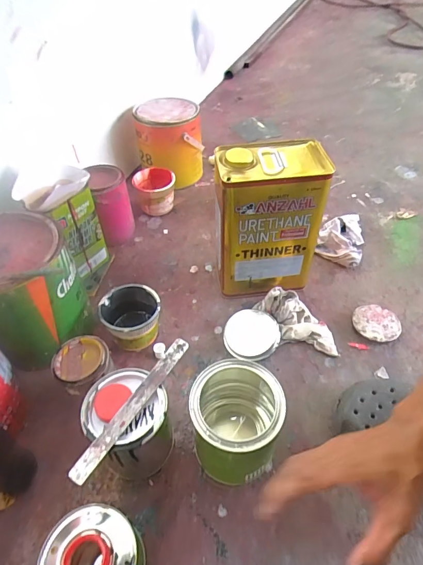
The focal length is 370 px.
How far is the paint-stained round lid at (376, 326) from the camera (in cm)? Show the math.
Edge pixels: (352, 323), (401, 324)
Actual span ≈ 8.5 cm
Span in pixels = √((401 − 352)² + (324 − 323)²) = 49 px
Distance = focal length × actual span ÷ span in pixels = 370 × 8.5 ÷ 49 = 64.2 cm
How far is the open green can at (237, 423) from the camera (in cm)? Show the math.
Edge pixels: (236, 359), (236, 486)
Actual span ≈ 16.1 cm
Span in pixels = 486 − 359 = 127 px
Distance = focal length × actual span ÷ span in pixels = 370 × 16.1 ÷ 127 = 46.9 cm
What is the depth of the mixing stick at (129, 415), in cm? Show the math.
Edge pixels: (185, 340), (72, 482)
Actual span ≈ 21.7 cm
Span in pixels = √((185 − 72)² + (482 − 340)²) = 181 px
Distance = focal length × actual span ÷ span in pixels = 370 × 21.7 ÷ 181 = 44.4 cm
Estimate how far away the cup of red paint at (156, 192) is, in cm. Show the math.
Edge pixels: (153, 167), (153, 217)
Actual span ≈ 11.7 cm
Span in pixels = 217 − 167 = 50 px
Distance = focal length × actual span ÷ span in pixels = 370 × 11.7 ÷ 50 = 86.6 cm
